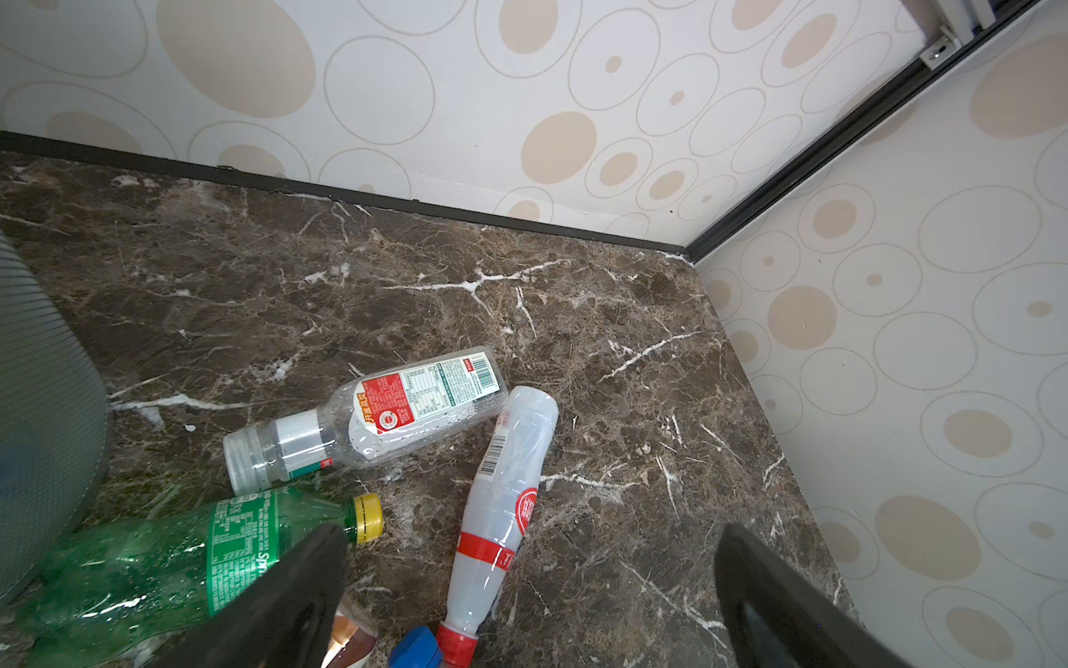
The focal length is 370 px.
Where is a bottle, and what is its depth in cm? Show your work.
Position in the image: (502, 497)
Edge pixels: (463, 518), (522, 536)
Span in the image = √((522 - 463)² + (536 - 518)²) = 62 px
Real span ≈ 5.0 cm
Distance = focal length × real span / span in the image = 370 × 5.0 / 62 = 29.8 cm
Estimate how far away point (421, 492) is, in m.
0.33
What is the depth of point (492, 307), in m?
0.45
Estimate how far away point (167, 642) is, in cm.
22.1
